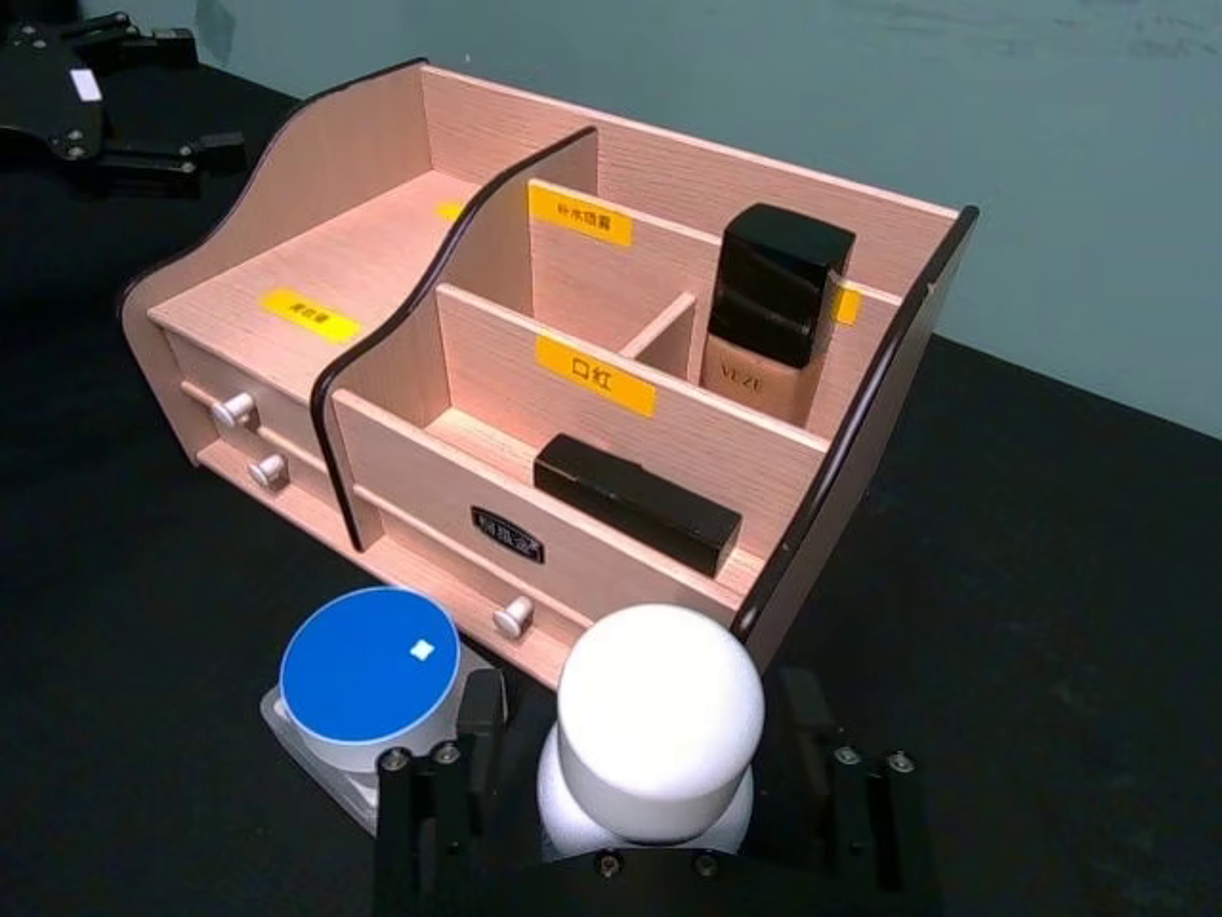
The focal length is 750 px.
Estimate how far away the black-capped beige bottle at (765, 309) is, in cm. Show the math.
Physical size ~ 4.1 cm
Opposite edges: (713, 297), (832, 325)
Size in pixels = sqrt((832 - 713)**2 + (325 - 297)**2) = 122 px
Distance from the camera = focal length * physical size / size in pixels = 750 * 4.1 / 122 = 25.2 cm
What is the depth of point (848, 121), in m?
0.436
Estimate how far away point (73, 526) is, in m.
0.329
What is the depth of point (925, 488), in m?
0.365
